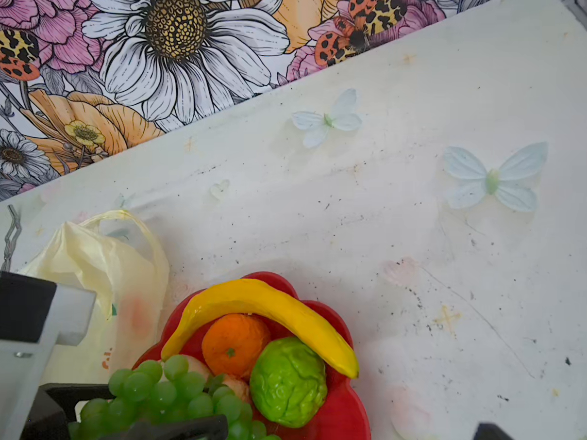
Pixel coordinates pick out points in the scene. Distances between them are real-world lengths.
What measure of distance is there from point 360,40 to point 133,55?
0.36m

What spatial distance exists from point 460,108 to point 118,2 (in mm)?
490

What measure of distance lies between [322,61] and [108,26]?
1.074 feet

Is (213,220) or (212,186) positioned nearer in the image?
(213,220)

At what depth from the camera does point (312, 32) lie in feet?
1.80

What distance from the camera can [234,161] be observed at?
53.2 cm

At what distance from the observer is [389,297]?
1.082ft

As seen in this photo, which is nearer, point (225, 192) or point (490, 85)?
point (490, 85)

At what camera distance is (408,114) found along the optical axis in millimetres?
447

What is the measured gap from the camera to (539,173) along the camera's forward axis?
13.27 inches

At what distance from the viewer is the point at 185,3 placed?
0.51m

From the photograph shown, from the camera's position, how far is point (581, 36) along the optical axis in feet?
1.33

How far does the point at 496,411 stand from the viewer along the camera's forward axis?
0.25 m

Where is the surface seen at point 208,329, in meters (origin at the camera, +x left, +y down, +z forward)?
(0.085, 0.104, 0.326)

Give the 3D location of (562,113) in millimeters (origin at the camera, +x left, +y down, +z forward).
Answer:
(-302, -110, 362)

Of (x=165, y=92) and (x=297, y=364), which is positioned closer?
(x=297, y=364)

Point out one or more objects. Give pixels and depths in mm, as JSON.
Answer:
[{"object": "worktop", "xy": [511, 276], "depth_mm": 296}, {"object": "fake fruits", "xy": [249, 346], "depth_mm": 303}]

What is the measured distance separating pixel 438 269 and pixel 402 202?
9.0 cm
